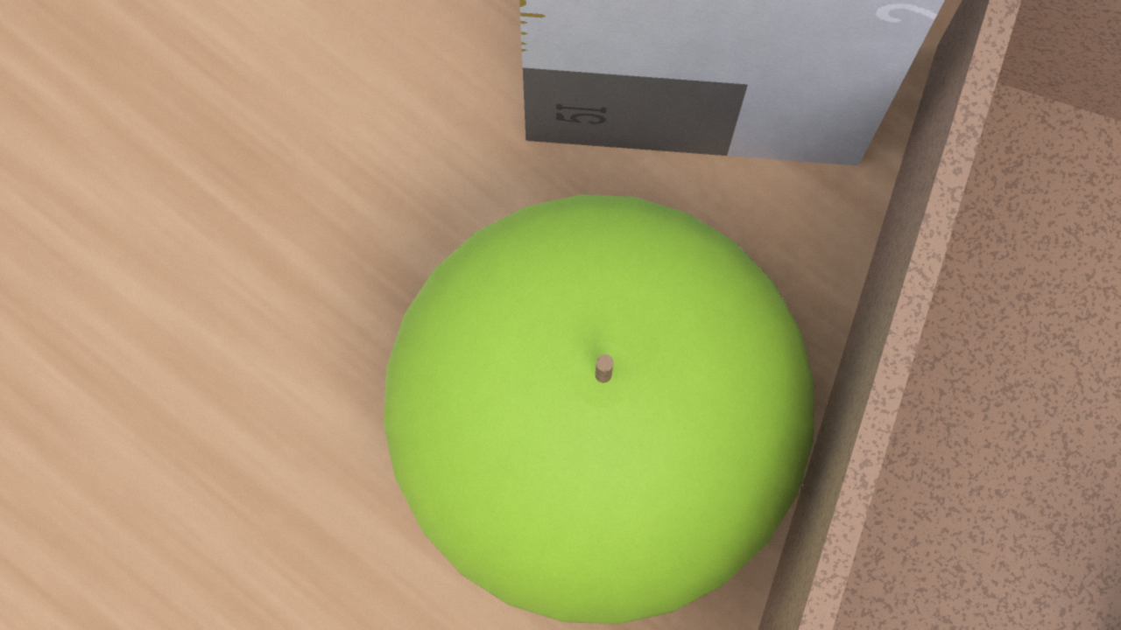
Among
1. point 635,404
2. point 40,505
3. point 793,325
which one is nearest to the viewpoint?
point 635,404

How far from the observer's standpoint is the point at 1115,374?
38.5 cm

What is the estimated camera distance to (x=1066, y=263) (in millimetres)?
389

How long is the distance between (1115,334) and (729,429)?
0.312 ft

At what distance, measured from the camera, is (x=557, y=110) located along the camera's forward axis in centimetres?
37.5

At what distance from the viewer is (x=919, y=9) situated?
312mm

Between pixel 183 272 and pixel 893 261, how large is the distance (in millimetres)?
129

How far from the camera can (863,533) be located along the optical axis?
379mm

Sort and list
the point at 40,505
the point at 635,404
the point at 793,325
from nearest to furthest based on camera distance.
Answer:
1. the point at 635,404
2. the point at 793,325
3. the point at 40,505

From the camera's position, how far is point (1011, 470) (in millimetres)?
382

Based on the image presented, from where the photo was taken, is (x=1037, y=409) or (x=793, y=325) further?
(x=1037, y=409)

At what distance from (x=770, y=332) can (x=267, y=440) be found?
0.099 metres

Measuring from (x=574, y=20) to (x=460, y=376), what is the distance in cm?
5.6

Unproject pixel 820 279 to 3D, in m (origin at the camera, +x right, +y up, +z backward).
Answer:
(0.046, 0.006, -0.391)

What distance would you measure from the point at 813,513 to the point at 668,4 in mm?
84

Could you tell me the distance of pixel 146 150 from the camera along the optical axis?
1.297 feet

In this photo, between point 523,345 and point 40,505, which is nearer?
point 523,345

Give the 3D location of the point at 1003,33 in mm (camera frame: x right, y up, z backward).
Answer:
(65, 41, -322)

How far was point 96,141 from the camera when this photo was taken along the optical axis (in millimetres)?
396

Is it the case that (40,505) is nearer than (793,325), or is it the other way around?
(793,325)

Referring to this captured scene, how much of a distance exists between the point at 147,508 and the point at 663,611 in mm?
98

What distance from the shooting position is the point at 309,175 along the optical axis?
15.54 inches

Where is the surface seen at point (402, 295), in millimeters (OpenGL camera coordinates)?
(-28, 4, -390)
